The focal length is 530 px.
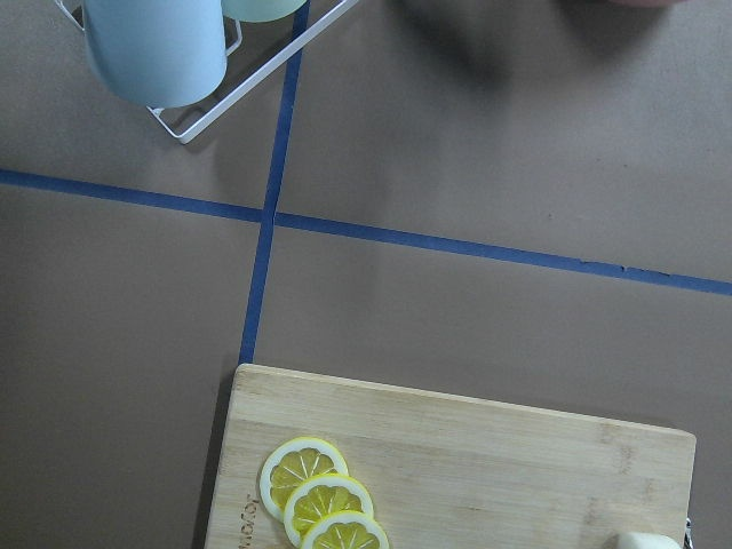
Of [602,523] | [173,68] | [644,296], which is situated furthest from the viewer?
[644,296]

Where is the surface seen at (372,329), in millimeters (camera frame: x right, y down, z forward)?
(4, 38, 383)

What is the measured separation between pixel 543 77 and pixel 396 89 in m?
0.113

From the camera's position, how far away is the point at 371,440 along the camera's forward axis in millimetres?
363

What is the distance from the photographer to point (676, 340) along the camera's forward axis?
1.300 feet

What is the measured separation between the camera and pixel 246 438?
35.8 centimetres

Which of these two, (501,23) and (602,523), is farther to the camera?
(501,23)

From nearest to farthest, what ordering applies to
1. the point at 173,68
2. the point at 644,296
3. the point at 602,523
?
the point at 173,68
the point at 602,523
the point at 644,296

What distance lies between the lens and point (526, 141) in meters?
0.399

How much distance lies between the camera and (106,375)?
0.369m

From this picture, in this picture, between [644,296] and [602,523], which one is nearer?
[602,523]

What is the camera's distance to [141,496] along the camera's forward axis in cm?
36.5

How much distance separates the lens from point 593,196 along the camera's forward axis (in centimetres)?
40.0

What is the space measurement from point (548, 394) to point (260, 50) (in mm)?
327

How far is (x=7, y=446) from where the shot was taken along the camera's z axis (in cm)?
36.2

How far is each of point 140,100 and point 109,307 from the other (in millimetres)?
156

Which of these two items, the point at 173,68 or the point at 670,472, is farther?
the point at 670,472

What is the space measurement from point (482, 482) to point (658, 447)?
12.8 centimetres

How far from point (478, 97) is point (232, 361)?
265mm

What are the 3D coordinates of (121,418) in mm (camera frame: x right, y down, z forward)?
(-169, 97, 368)

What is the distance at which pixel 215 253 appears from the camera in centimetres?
38.0

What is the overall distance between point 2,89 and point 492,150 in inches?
14.04

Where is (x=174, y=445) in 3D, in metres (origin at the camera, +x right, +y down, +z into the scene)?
(-0.133, 0.116, 0.369)
